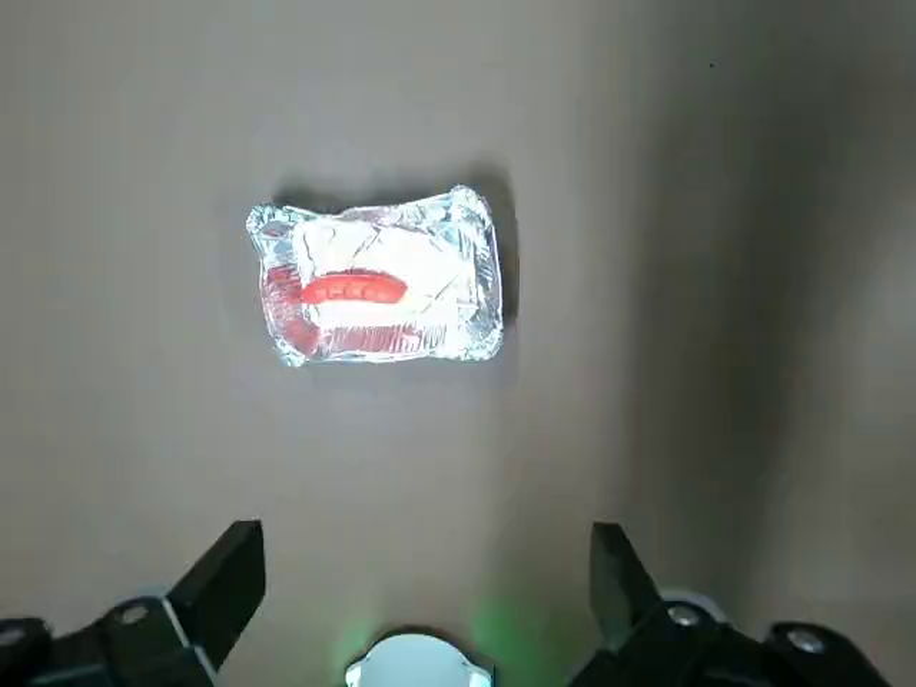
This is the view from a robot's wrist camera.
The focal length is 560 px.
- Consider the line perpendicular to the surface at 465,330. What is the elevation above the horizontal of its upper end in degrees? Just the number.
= 51
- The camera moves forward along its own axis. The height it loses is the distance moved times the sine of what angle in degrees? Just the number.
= 70
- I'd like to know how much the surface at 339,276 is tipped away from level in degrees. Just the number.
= 10
